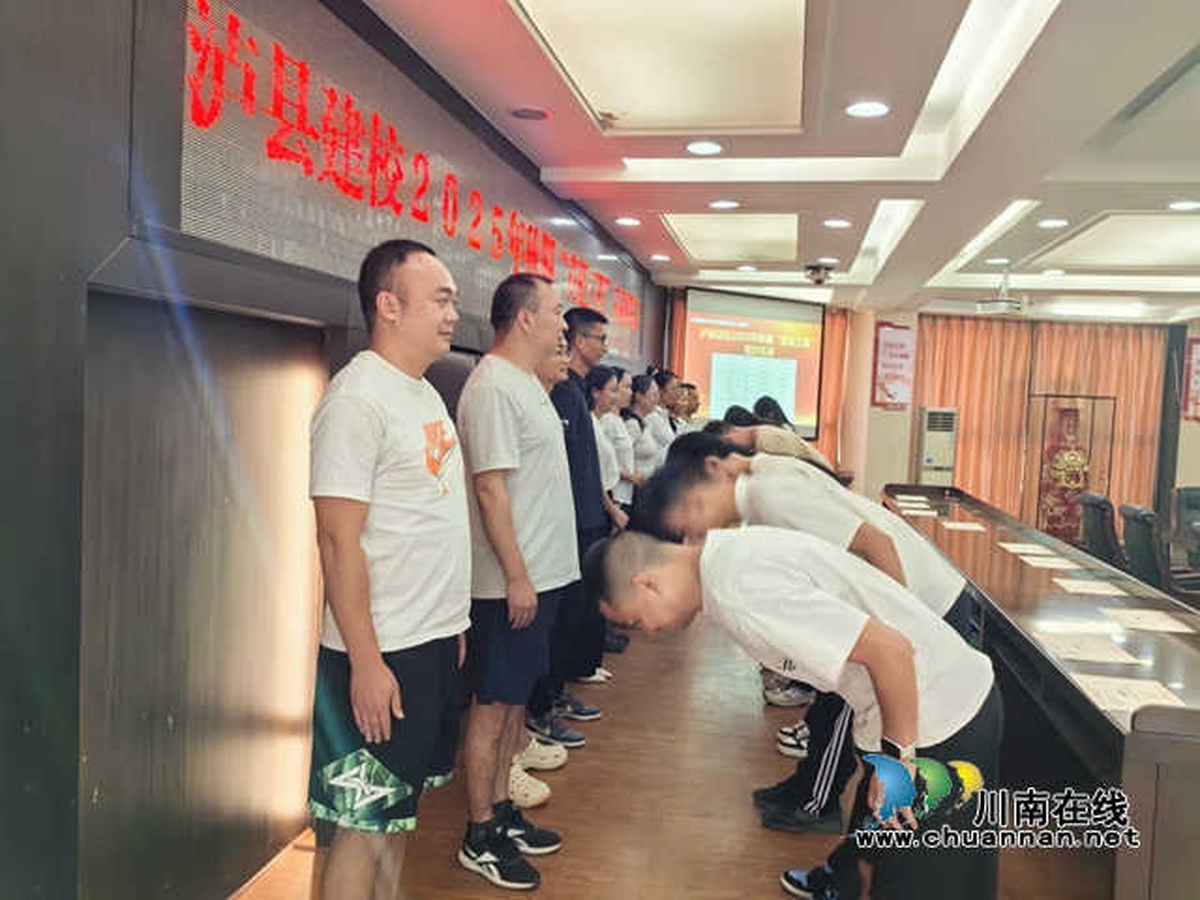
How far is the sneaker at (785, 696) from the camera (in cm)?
447.6
